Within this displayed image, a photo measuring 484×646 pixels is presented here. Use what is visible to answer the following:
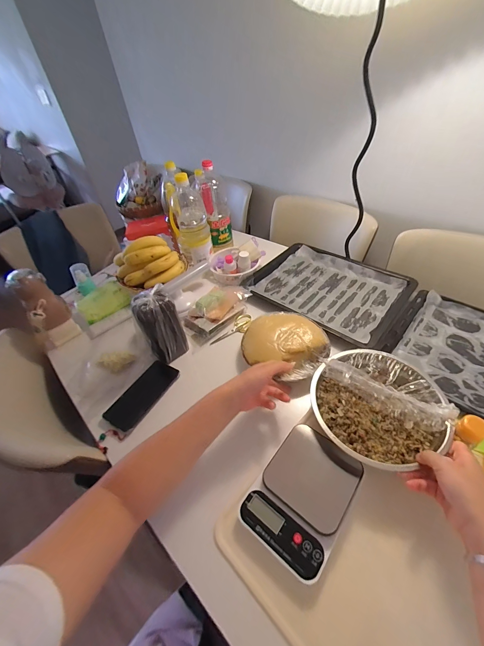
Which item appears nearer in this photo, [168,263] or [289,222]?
[168,263]

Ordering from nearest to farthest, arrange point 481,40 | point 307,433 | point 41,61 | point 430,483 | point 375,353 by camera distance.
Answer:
point 430,483 → point 307,433 → point 375,353 → point 481,40 → point 41,61

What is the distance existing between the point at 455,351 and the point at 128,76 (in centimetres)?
171.5

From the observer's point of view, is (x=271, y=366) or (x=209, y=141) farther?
(x=209, y=141)

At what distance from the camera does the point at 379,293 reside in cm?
74.4

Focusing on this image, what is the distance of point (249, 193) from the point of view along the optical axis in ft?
3.682

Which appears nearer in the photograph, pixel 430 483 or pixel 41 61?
pixel 430 483

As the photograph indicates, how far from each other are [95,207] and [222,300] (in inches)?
31.15

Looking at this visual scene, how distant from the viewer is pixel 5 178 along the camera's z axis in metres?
1.660

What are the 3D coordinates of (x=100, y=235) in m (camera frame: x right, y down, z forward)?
(-0.585, -0.360, 1.127)

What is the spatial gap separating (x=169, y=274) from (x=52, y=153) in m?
1.847

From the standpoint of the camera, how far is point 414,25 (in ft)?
2.067

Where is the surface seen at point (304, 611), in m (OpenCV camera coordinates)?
(0.079, 0.365, 0.345)

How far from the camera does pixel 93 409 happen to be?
0.579 m

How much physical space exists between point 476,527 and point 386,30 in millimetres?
985

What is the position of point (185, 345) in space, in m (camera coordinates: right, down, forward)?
(-0.135, 0.054, 0.650)

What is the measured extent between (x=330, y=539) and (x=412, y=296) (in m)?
0.573

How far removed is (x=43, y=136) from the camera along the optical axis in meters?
1.768

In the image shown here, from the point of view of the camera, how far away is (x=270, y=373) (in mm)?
457

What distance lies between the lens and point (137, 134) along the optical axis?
4.620 ft

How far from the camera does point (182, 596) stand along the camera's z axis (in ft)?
1.675

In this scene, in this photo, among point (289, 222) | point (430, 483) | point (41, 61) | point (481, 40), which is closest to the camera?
point (430, 483)

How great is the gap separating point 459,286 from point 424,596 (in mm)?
833
